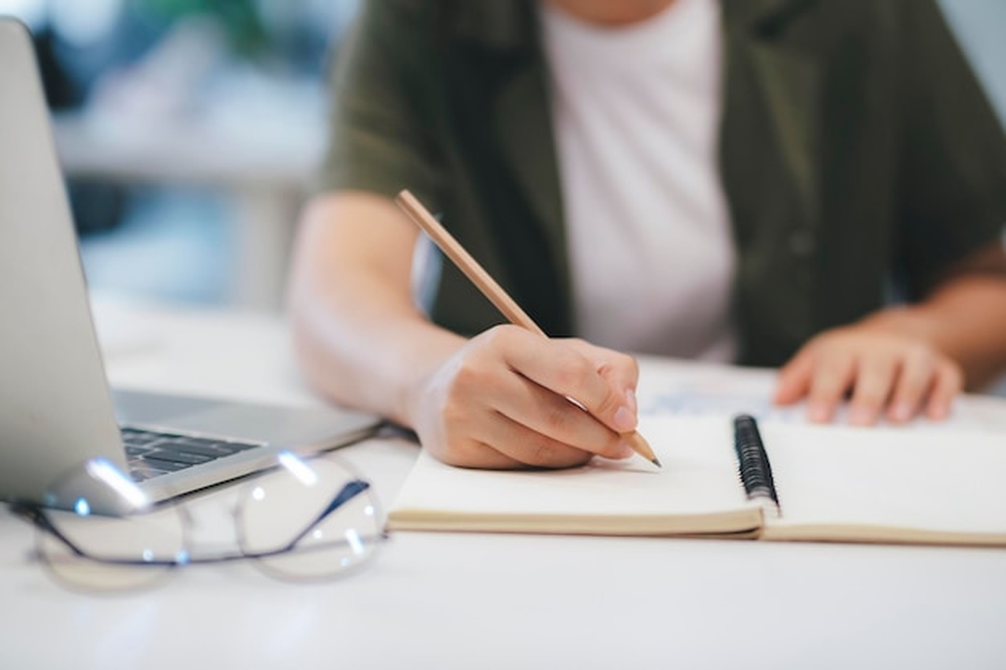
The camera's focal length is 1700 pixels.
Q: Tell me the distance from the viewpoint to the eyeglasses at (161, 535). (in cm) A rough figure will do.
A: Its depth is about 67 cm.
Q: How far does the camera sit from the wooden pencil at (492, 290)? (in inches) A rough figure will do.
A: Somewhere near 29 in.
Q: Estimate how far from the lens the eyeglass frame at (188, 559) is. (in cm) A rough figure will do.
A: Its depth is about 66 cm.
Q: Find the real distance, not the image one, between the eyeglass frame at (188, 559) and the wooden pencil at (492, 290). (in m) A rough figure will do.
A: I get 0.18 m.
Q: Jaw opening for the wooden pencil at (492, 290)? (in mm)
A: The wooden pencil at (492, 290): about 7 mm.
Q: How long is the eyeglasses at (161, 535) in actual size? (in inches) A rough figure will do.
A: Maybe 6 in.
